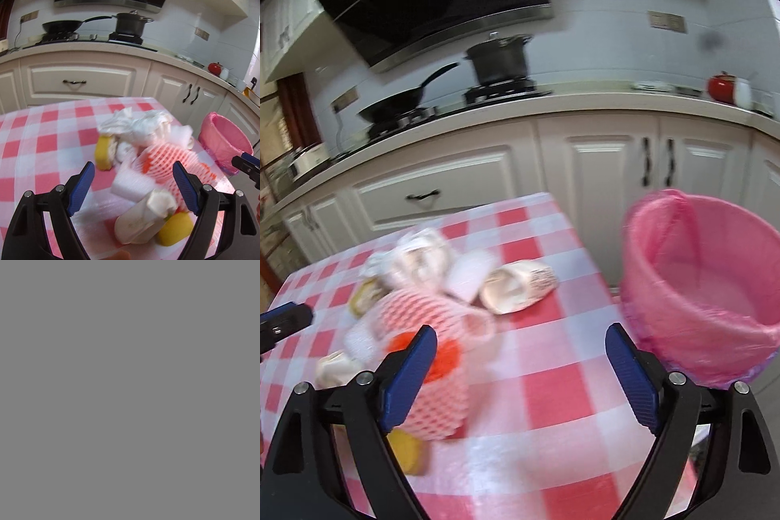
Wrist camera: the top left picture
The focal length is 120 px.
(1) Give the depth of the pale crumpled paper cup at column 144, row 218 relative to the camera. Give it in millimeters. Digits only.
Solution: 120
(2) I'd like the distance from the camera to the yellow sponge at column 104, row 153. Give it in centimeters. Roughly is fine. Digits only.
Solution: 20
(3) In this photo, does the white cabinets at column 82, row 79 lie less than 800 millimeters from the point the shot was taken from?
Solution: yep
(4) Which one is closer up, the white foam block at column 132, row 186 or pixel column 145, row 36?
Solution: white foam block at column 132, row 186
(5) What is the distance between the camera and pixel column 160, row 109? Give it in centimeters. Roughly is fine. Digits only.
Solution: 48
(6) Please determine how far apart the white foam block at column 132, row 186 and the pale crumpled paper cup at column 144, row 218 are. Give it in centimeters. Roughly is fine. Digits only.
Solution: 6
